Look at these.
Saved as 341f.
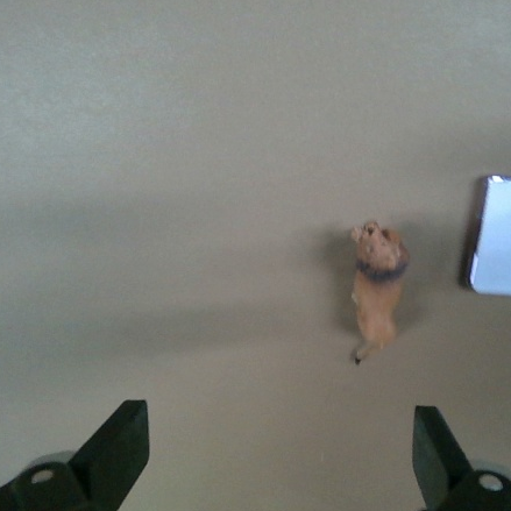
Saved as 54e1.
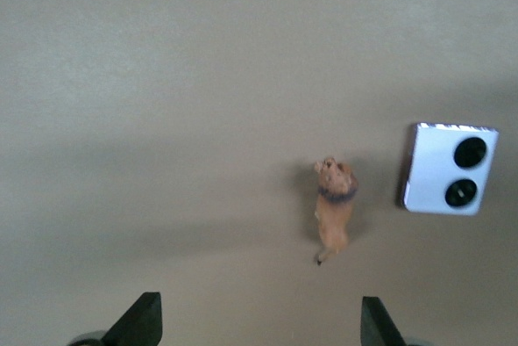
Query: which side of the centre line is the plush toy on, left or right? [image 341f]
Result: right
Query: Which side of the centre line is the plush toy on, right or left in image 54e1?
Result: right
